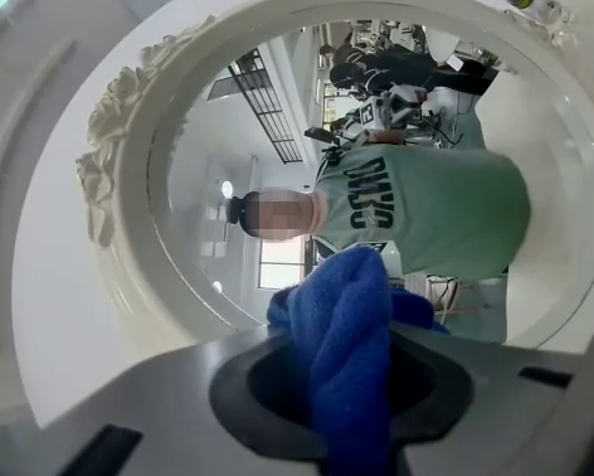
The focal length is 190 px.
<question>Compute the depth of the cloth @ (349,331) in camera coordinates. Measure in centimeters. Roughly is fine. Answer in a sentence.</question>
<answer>The camera is 7 centimeters from the cloth @ (349,331).</answer>
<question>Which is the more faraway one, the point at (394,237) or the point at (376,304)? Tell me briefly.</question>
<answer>The point at (394,237), by depth.</answer>
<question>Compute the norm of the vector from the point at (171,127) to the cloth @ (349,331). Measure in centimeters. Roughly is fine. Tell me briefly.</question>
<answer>Around 27 centimeters.</answer>
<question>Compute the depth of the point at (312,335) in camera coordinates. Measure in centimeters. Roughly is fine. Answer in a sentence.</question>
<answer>It's roughly 8 centimeters from the lens.</answer>
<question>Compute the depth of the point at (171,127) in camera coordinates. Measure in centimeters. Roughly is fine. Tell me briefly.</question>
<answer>Depth: 19 centimeters.</answer>
